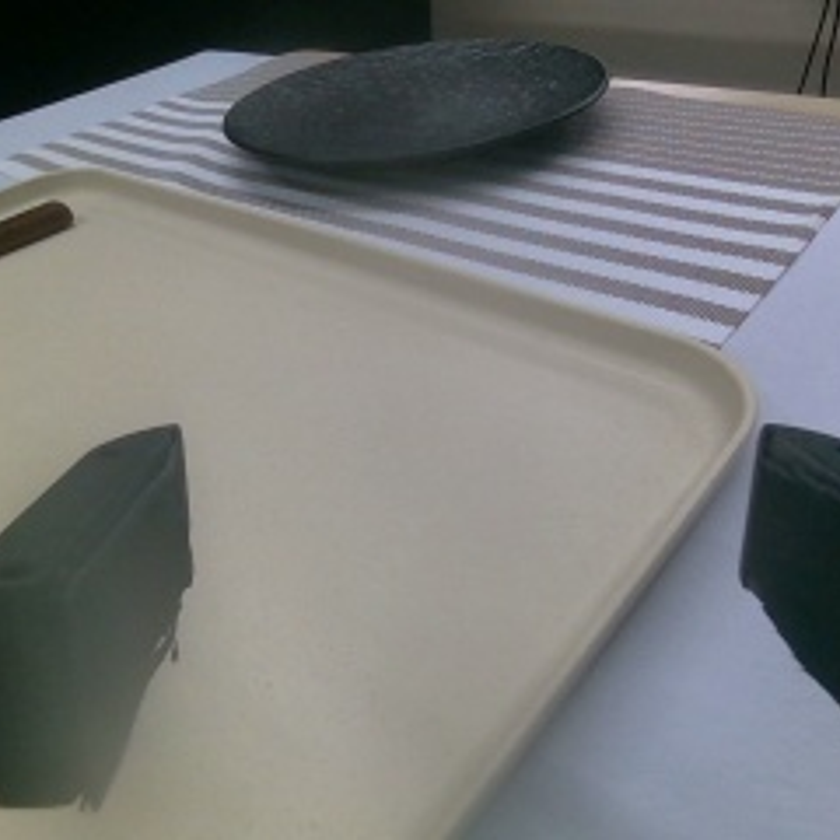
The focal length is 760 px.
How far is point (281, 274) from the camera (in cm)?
29.7
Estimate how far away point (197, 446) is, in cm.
21.9
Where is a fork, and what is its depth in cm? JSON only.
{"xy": [8, 236], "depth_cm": 34.9}
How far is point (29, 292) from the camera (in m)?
0.313
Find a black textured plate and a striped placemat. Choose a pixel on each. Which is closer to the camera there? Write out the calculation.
Black textured plate: at (418, 103), depth ≈ 43.6 cm
Striped placemat: at (649, 211), depth ≈ 31.1 cm
Compare the depths: 31.1 < 43.6
Closer to the camera: striped placemat
